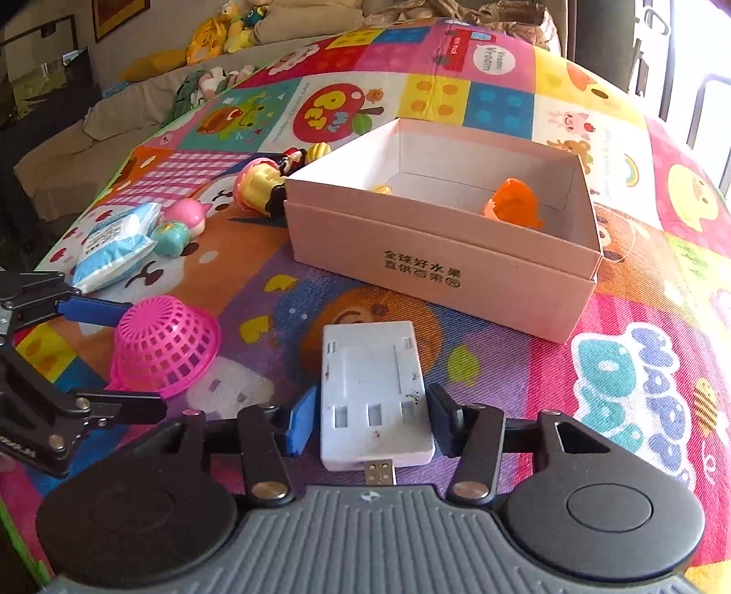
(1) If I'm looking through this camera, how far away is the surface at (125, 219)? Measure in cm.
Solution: roughly 24.3 cm
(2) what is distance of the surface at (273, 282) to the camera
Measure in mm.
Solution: roughly 240 mm
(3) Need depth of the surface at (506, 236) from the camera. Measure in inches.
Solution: roughly 6.5 in
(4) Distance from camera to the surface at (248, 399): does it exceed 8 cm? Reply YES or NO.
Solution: YES
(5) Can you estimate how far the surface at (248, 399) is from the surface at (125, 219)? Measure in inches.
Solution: roughly 8.5 in
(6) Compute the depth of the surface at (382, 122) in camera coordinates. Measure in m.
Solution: roughly 0.449 m
